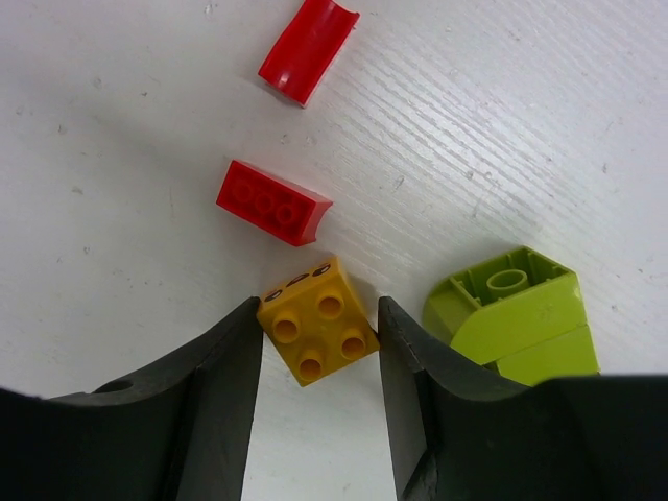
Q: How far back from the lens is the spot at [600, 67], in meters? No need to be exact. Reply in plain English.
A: Looking through the camera, the spot at [600, 67] is about 0.14 meters away.
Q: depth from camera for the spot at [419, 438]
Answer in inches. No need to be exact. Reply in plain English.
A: In this image, the depth of the spot at [419, 438] is roughly 3 inches.
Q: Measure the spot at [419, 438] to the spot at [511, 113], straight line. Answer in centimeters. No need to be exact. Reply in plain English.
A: The 3D distance between the spot at [419, 438] and the spot at [511, 113] comes to 11 centimeters.
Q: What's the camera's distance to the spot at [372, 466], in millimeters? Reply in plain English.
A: The estimated depth of the spot at [372, 466] from the camera is 180 millimeters.
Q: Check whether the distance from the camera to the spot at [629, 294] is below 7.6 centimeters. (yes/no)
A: No
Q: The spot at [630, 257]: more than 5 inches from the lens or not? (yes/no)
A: Yes
